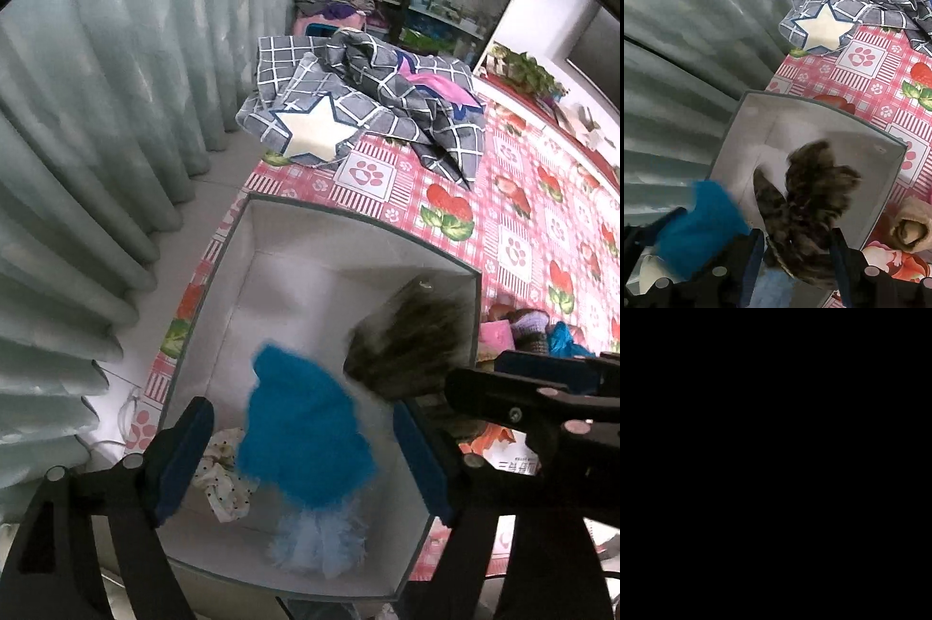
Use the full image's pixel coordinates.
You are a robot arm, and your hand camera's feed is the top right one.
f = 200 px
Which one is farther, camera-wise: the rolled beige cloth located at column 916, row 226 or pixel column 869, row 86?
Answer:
Pixel column 869, row 86.
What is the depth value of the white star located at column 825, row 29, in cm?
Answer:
30 cm.
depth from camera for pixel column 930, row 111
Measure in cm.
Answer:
22 cm.
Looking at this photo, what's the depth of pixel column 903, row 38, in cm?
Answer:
26 cm.
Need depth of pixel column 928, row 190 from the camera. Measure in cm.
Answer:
21 cm.
